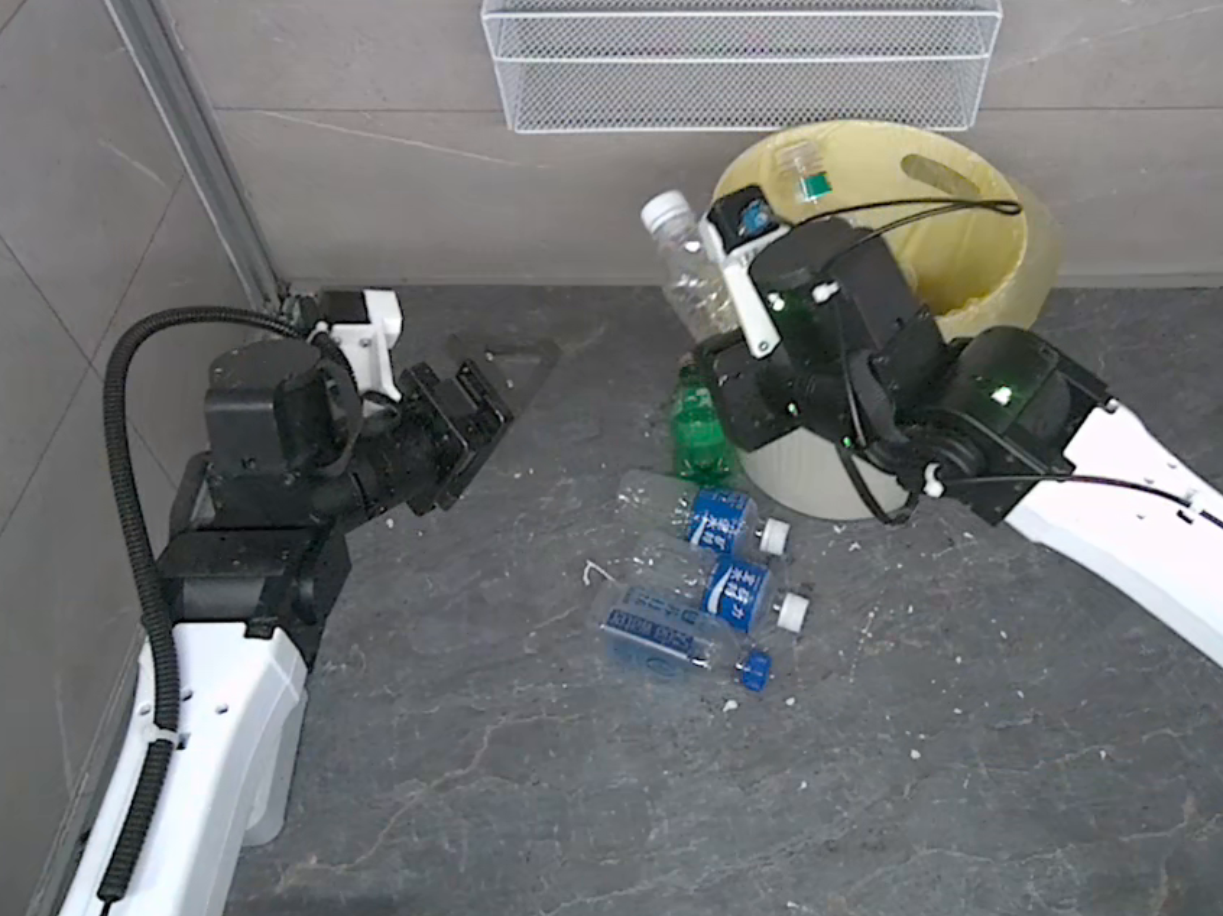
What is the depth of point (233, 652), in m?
0.489
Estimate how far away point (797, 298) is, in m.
0.503
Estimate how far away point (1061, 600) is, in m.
0.979
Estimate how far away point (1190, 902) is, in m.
0.817
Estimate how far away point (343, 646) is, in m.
0.944
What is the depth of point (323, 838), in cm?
84.2
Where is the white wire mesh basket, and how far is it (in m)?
(551, 39), 0.908 m
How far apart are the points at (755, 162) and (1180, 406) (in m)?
0.543
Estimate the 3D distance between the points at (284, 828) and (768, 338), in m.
0.583
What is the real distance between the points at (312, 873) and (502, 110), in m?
0.651
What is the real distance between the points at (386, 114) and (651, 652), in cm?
61.4
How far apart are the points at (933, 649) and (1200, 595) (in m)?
0.510
